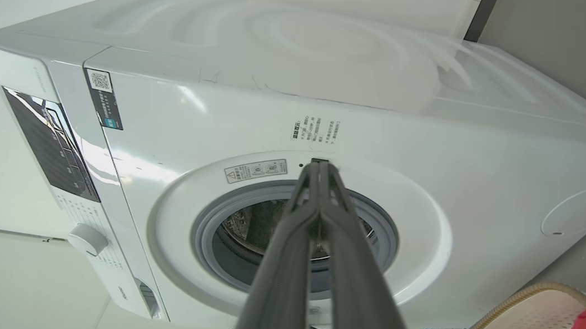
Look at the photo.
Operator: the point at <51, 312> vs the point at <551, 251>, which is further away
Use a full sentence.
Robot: Of the point at <51, 312> and the point at <551, 251>, the one with the larger depth is the point at <51, 312>.
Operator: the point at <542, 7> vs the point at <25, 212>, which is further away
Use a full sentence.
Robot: Of the point at <542, 7> and the point at <25, 212>, the one with the larger depth is the point at <25, 212>.
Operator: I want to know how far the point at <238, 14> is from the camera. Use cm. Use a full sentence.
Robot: From the viewpoint of this photo, the point at <238, 14> is 49.8 cm away.
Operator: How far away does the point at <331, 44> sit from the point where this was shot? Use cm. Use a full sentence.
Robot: The point at <331, 44> is at a depth of 44.2 cm.
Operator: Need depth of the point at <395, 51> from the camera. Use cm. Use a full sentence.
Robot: In camera coordinates, the point at <395, 51> has a depth of 46.9 cm.
